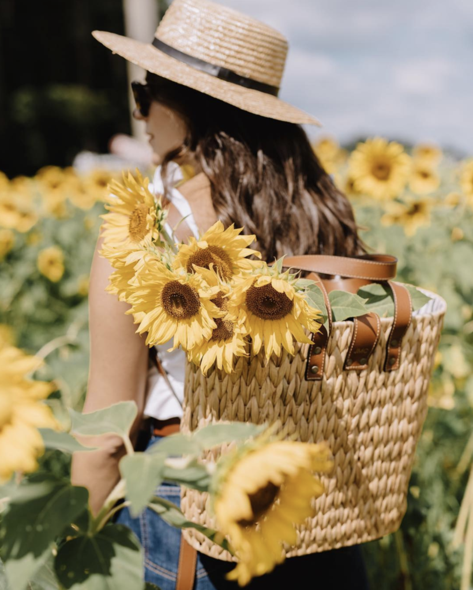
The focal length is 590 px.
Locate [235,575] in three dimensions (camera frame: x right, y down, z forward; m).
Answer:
(0.00, 0.22, 0.46)

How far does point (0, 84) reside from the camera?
1395 cm

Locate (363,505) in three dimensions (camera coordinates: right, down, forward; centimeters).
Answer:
(18, 30, 85)

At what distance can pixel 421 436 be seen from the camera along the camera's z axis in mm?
2230

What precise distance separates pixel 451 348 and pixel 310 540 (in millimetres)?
1347

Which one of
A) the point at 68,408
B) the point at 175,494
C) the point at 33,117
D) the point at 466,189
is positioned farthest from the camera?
the point at 33,117

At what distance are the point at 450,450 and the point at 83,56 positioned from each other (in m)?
16.9

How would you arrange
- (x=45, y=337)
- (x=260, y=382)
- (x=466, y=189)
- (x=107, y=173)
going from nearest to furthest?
(x=260, y=382) → (x=466, y=189) → (x=45, y=337) → (x=107, y=173)

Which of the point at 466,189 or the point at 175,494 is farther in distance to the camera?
the point at 466,189

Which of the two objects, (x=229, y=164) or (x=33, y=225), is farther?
(x=33, y=225)

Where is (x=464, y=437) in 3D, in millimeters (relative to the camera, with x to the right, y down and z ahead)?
(880, 551, 2270)

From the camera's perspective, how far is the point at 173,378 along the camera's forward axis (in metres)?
1.00

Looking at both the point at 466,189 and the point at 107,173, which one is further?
the point at 107,173

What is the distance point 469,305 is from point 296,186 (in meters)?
1.11

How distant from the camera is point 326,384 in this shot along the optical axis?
2.54 ft

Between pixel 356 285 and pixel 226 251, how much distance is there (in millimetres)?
208

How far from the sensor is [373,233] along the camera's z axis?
2.72 meters

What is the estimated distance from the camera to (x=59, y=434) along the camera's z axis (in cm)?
48

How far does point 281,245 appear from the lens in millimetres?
1014

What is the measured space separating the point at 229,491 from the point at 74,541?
16 cm

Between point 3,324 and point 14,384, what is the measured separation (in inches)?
110

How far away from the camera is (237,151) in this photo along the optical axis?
40.7 inches

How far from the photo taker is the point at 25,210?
11.0ft
